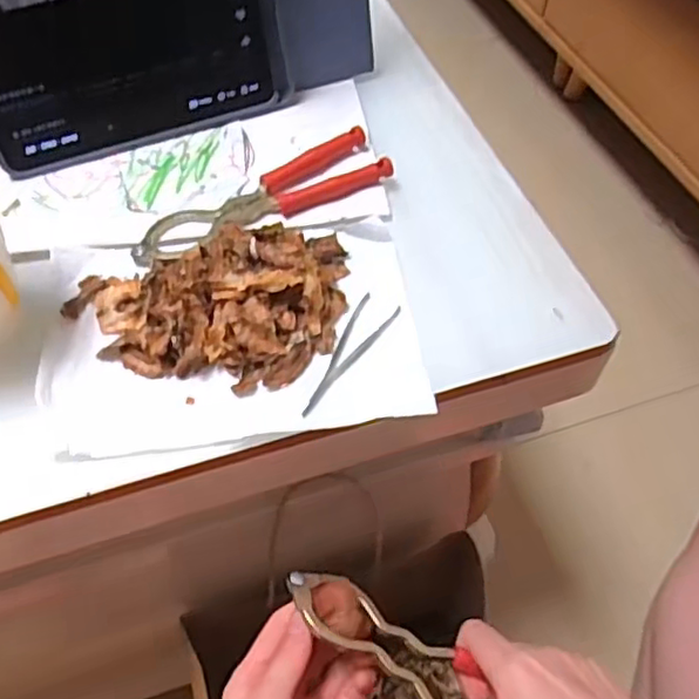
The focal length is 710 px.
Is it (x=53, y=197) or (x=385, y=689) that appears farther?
(x=385, y=689)

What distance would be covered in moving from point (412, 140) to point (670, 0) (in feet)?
2.32

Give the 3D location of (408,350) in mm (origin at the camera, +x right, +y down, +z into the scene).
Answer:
(30, 0, 367)

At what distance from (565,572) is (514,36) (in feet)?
3.43

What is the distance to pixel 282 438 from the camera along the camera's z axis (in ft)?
1.12

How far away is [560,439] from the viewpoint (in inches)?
34.35

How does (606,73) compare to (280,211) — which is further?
(606,73)

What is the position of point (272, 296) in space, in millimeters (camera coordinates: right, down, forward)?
(-39, -27, 364)

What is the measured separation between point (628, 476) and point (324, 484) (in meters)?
0.60

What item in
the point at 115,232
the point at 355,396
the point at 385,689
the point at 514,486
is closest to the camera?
the point at 355,396

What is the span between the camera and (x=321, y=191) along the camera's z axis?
0.43m

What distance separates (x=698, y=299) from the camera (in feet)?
3.57

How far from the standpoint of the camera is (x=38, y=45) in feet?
1.32

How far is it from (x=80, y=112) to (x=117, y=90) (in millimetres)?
26

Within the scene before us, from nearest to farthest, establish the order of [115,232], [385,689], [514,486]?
[115,232] < [385,689] < [514,486]

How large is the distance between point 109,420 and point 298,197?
0.17m

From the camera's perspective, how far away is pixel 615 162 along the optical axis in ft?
4.04

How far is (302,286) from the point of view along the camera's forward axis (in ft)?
1.21

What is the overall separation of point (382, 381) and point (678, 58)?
0.88m

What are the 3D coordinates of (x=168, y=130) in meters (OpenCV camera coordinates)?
(-0.118, -0.143, 0.466)

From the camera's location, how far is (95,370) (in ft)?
1.19

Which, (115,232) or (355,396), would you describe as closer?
(355,396)

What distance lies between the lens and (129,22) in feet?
1.36
